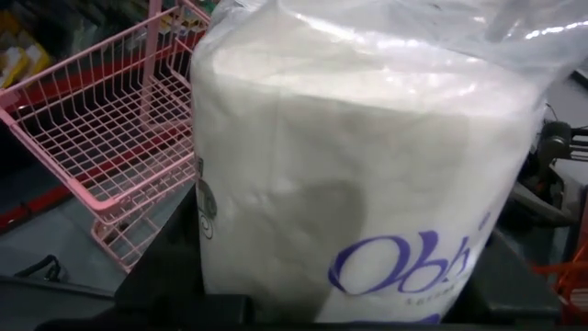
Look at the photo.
distance camera to point 19,235: 1.028 m
point 51,188 depth value: 1.077 m
distance camera to point 39,95: 0.816 m
closer to camera (point 15,93 vs point 77,302): point 15,93
estimated 3D distance, point 571,294 to point 15,93: 1.549 m
direct distance point 77,302–point 19,235: 0.367 m
